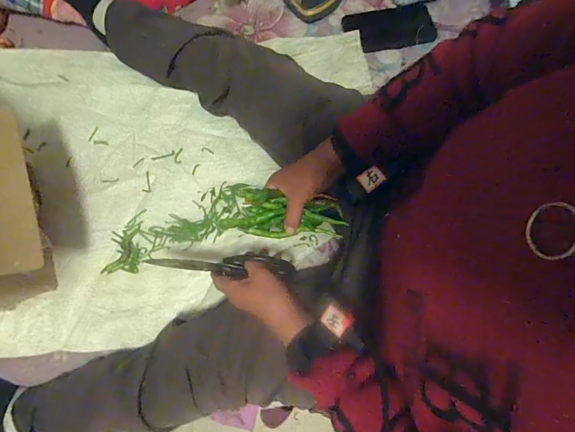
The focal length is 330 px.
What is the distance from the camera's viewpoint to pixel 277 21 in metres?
0.623

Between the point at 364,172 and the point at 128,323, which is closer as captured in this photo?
the point at 364,172

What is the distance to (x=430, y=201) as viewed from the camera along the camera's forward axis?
1.178ft

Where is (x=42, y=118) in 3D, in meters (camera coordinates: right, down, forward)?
(-0.431, -0.170, 0.578)

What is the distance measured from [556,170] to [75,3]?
2.327 ft

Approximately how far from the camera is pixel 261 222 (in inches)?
16.61

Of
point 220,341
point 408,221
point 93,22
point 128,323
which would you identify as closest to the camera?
point 408,221

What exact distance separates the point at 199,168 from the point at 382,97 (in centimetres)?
32.8

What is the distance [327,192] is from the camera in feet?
1.362

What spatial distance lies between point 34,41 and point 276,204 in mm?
651

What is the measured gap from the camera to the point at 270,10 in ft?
2.070

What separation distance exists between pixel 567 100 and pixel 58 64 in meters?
0.743

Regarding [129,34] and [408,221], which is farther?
[129,34]

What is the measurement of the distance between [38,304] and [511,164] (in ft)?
2.225

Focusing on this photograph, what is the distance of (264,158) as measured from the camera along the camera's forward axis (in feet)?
1.821

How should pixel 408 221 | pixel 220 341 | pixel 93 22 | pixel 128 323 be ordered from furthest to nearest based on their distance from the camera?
pixel 93 22
pixel 128 323
pixel 220 341
pixel 408 221

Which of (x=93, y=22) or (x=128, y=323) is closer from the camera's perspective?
(x=128, y=323)

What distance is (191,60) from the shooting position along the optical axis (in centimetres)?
52.3

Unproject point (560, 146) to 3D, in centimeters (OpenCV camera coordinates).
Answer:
(22.5, -5.7, 27.1)

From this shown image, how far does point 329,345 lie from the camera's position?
358 mm

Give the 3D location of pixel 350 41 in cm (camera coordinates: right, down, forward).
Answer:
(11.1, -30.7, 58.1)

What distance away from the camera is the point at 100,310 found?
523mm

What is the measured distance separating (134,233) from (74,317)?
0.523ft
